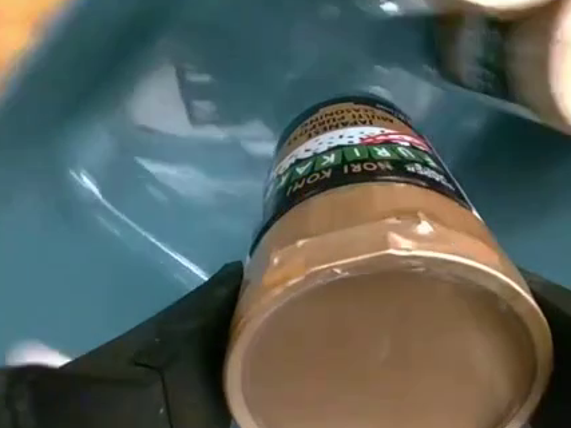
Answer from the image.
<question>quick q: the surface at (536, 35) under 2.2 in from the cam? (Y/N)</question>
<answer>N</answer>
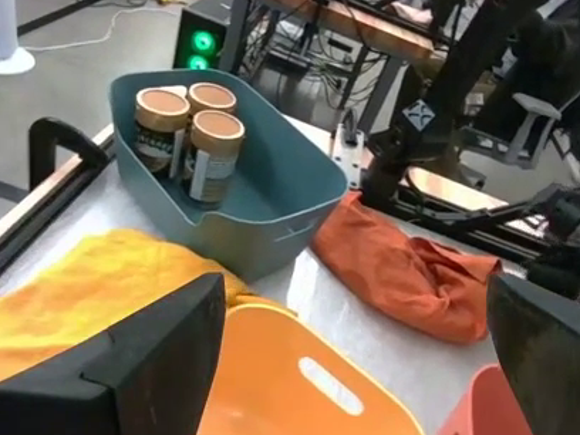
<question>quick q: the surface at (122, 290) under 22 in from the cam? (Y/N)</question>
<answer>Y</answer>
